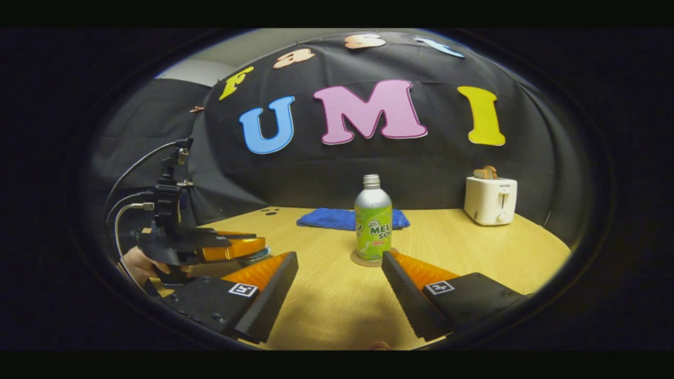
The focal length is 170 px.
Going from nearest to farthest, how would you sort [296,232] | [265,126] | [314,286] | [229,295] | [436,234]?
[229,295]
[314,286]
[436,234]
[296,232]
[265,126]

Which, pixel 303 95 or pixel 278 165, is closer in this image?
pixel 303 95

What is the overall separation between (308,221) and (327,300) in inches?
14.22

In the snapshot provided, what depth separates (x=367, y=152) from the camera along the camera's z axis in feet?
1.886

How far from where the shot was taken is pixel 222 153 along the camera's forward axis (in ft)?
2.385

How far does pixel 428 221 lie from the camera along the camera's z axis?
480mm

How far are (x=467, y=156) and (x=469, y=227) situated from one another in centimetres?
30.0

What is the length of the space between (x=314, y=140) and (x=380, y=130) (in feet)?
0.846

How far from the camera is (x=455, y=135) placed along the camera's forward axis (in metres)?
0.448

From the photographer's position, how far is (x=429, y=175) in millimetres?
540

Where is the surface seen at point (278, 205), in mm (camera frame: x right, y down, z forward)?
(-306, 64, 812)

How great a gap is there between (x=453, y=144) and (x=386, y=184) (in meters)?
0.315

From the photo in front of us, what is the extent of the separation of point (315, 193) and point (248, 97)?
2.045 ft

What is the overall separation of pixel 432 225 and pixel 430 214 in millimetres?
107

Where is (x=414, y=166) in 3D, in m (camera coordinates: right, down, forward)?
(0.274, -0.114, 0.546)

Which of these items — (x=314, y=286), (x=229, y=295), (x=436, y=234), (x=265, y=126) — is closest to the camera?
(x=229, y=295)

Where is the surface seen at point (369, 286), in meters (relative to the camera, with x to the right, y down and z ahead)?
(0.052, 0.170, 0.229)

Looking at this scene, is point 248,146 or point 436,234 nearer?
point 436,234

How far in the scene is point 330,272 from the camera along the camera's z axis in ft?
0.918

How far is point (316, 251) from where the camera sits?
373 millimetres

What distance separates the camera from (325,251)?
37.0 cm

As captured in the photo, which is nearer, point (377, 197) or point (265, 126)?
point (377, 197)

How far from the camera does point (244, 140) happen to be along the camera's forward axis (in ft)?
2.160
